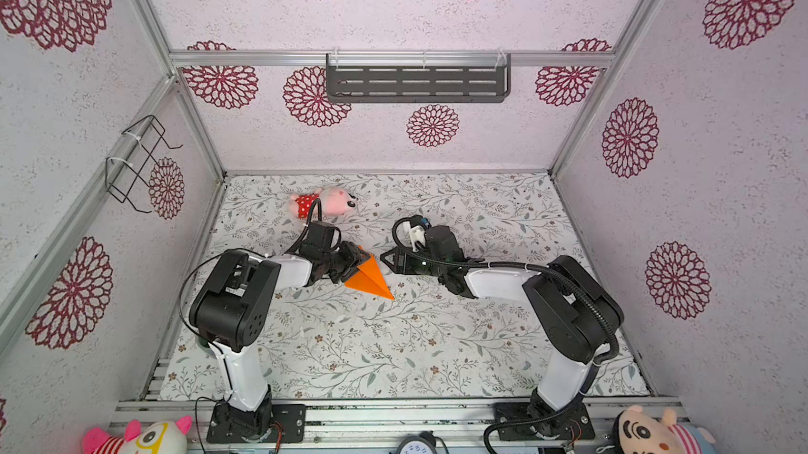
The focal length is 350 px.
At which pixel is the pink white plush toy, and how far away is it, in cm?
(159, 440), 67.1 cm
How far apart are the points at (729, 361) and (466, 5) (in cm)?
93.1
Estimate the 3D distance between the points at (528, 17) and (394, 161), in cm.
58.3
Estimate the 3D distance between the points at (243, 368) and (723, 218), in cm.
92.9
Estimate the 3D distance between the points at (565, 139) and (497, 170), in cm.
23.4
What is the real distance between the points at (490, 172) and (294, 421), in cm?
96.5
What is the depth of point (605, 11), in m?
0.875
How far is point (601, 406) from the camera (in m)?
0.790
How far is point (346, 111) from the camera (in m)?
1.109
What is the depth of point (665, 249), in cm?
82.5
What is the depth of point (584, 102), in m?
1.071
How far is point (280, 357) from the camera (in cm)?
84.9
